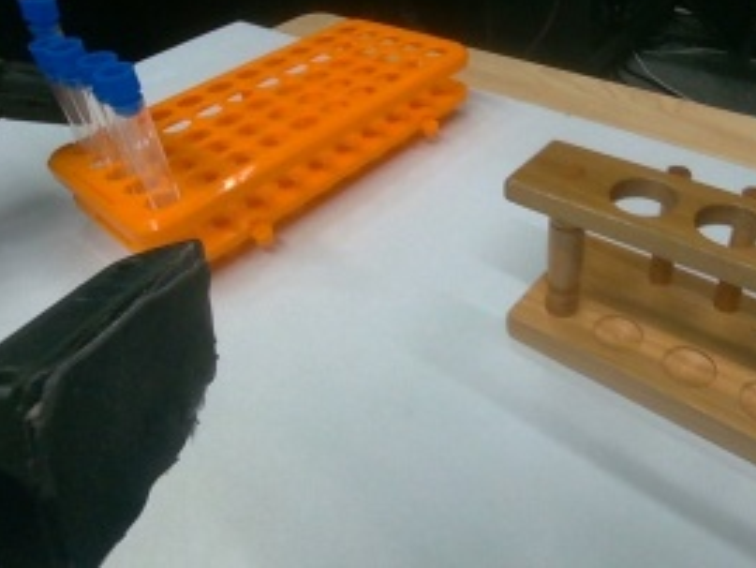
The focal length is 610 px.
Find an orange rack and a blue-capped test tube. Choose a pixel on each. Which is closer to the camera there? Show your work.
Orange rack: at (290, 122), depth ≈ 35.3 cm
Blue-capped test tube: at (116, 82), depth ≈ 25.4 cm
Compare the depths: 25.4 < 35.3
Closer to the camera: blue-capped test tube
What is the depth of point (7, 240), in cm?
37.0
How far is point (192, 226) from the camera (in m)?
0.299
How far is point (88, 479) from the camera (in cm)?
6.1
